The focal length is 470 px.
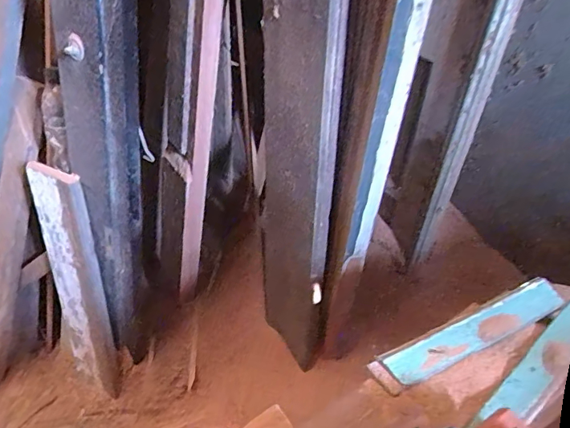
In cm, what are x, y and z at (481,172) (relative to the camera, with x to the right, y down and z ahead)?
(43.9, -9.3, 106.5)

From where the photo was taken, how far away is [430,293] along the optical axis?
120.1 cm

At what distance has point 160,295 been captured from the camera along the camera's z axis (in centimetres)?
118.2

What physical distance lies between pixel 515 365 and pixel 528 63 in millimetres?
563

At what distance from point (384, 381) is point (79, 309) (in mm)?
767

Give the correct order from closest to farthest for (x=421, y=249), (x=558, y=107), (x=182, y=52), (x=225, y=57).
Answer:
(x=182, y=52)
(x=558, y=107)
(x=421, y=249)
(x=225, y=57)

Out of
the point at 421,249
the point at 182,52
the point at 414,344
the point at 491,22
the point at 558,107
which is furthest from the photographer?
the point at 421,249

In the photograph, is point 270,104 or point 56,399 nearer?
point 270,104

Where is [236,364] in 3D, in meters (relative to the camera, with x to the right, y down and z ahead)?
(-0.123, 0.382, 1.192)

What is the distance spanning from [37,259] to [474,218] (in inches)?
40.41

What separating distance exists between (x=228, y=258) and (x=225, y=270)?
30 mm

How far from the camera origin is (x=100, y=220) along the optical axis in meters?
0.881

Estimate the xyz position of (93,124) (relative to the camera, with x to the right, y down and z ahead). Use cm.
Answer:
(-31.2, -14.6, 76.6)

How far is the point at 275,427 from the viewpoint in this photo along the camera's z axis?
0.478 metres

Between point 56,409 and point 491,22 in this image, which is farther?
point 56,409

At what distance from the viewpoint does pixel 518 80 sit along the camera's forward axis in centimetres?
85.4

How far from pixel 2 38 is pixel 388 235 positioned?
930mm

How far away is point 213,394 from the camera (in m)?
1.175

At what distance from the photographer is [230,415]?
1.157m

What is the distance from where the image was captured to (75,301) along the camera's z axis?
102.4cm

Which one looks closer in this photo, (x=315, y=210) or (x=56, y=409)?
(x=315, y=210)

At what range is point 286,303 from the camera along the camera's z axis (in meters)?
0.974

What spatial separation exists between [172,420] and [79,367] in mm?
279
